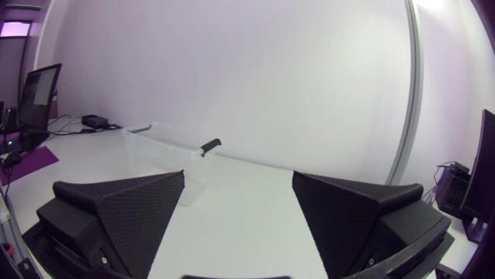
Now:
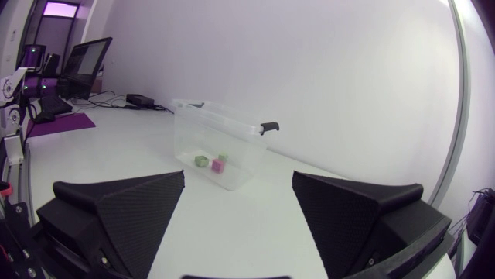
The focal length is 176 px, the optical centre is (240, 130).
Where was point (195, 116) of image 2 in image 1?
[142, 145]
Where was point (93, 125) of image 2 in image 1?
[56, 159]
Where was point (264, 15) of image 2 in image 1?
[203, 24]
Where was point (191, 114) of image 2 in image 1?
[139, 143]
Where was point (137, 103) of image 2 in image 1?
[92, 125]
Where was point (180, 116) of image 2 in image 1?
[131, 144]
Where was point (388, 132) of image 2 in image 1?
[335, 126]
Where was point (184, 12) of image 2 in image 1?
[128, 26]
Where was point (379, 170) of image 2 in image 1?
[331, 161]
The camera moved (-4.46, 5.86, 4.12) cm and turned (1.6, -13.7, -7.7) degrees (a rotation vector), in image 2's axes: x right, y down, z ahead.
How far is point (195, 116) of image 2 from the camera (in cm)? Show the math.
Match in image 1: (142, 145)
Lens distortion: too large to triangulate
Depth by eye ≈ 44.2 cm
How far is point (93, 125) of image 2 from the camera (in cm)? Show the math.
Match in image 1: (56, 159)
Lens distortion: too large to triangulate
Depth by eye ≈ 55.4 cm
